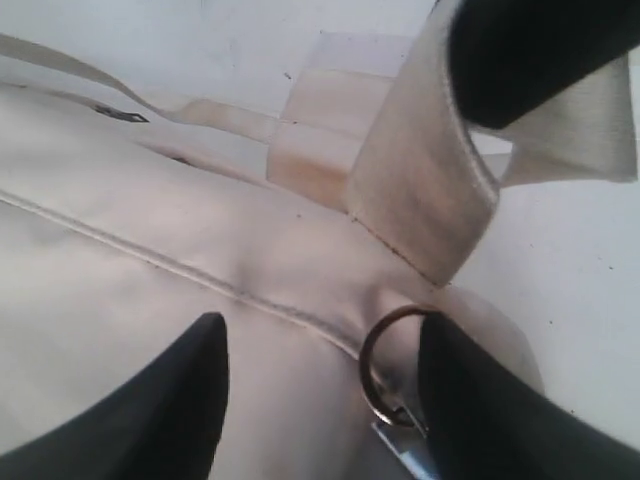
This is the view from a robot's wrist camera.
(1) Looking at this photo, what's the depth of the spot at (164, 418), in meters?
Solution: 0.075 m
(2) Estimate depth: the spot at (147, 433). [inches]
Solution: 2.7 in
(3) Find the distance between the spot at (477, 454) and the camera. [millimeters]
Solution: 82 mm
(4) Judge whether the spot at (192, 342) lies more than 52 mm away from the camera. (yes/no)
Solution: Yes
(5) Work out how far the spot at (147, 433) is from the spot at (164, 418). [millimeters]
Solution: 6 mm
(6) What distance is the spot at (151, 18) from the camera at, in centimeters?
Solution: 42.4 cm
